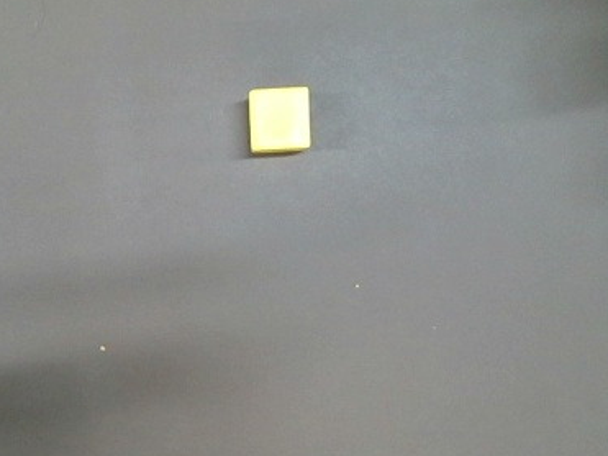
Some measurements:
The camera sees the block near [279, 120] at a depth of 51.5 cm.
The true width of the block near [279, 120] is 5.0 cm.
